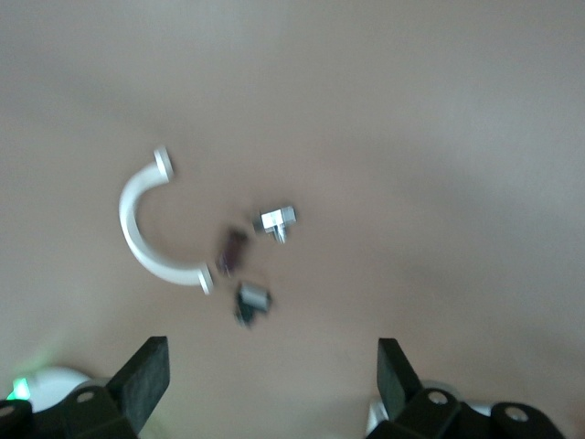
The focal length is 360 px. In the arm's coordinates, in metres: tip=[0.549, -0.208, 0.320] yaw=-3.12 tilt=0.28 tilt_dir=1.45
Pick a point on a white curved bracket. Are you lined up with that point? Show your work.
White curved bracket: pixel (134, 238)
Where the gripper would land: (296, 182)
Offset right in the image ≈ -0.227 m
Offset up in the image ≈ -0.074 m
Image right, in the arm's axes = (cos(yaw), sin(yaw)) = (cos(-3.12), sin(-3.12)) = (-1.000, -0.022)
Image up, in the arm's axes = (-sin(yaw), cos(yaw)) = (0.022, -1.000)
Move = offset right * image right + offset up * image up = -0.227 * (-1.000, -0.022) + (-0.074) * (0.022, -1.000) = (0.225, 0.079) m
Target = tip + move = (0.549, -0.208) + (0.225, 0.079) = (0.774, -0.129) m
Distance to move = sqrt(0.225^2 + 0.079^2) = 0.238 m
Lined up (within 0.02 m)? 0.238 >= 0.02, so no
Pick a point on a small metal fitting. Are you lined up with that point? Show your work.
Small metal fitting: pixel (275, 221)
Where the gripper would land: (296, 182)
Offset right in the image ≈ -0.028 m
Offset up in the image ≈ -0.048 m
Image right, in the arm's axes = (cos(yaw), sin(yaw)) = (cos(-3.12), sin(-3.12)) = (-1.000, -0.022)
Image up, in the arm's axes = (-sin(yaw), cos(yaw)) = (0.022, -1.000)
Move = offset right * image right + offset up * image up = -0.028 * (-1.000, -0.022) + (-0.048) * (0.022, -1.000) = (0.027, 0.049) m
Target = tip + move = (0.549, -0.208) + (0.027, 0.049) = (0.576, -0.159) m
Distance to move = sqrt(0.027^2 + 0.049^2) = 0.056 m
Lined up (within 0.02 m)? 0.056 >= 0.02, so no
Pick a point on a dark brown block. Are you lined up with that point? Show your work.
Dark brown block: pixel (232, 251)
Where the gripper would land: (296, 182)
Offset right in the image ≈ -0.089 m
Offset up in the image ≈ -0.092 m
Image right, in the arm's axes = (cos(yaw), sin(yaw)) = (cos(-3.12), sin(-3.12)) = (-1.000, -0.022)
Image up, in the arm's axes = (-sin(yaw), cos(yaw)) = (0.022, -1.000)
Move = offset right * image right + offset up * image up = -0.089 * (-1.000, -0.022) + (-0.092) * (0.022, -1.000) = (0.087, 0.094) m
Target = tip + move = (0.549, -0.208) + (0.087, 0.094) = (0.636, -0.114) m
Distance to move = sqrt(0.087^2 + 0.094^2) = 0.128 m
Lined up (within 0.02 m)? 0.128 >= 0.02, so no
